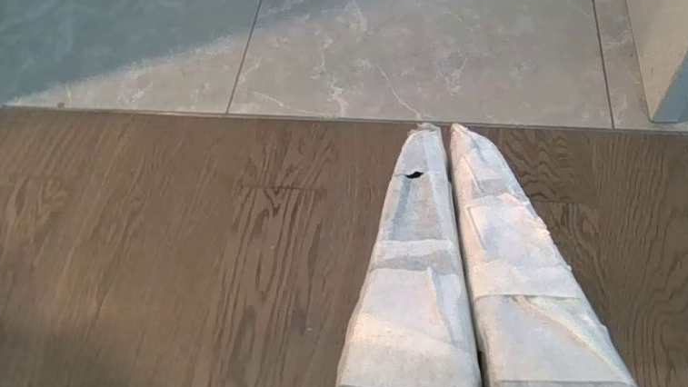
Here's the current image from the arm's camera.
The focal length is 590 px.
please estimate depth for the spot at pixel x=334, y=18
A rough figure will do. Spell it out. Answer: forty-two inches
please estimate depth for the spot at pixel x=314, y=285
A rough figure will do. Spell it out. Answer: thirty-one inches
please estimate depth for the spot at pixel x=85, y=28
A rough figure will do. Spell it out. Answer: forty-four inches
please estimate depth for the spot at pixel x=84, y=11
A rough figure will do. Spell it out. Answer: forty-five inches
please estimate depth for the spot at pixel x=627, y=122
A rough figure will do. Spell it out. Answer: thirty-five inches
please estimate depth for the spot at pixel x=334, y=180
A rough figure will do. Spell it out. Answer: thirty-five inches
What's the camera's distance to the spot at pixel x=382, y=38? A rough figure will do. Spell it out. Answer: forty-one inches
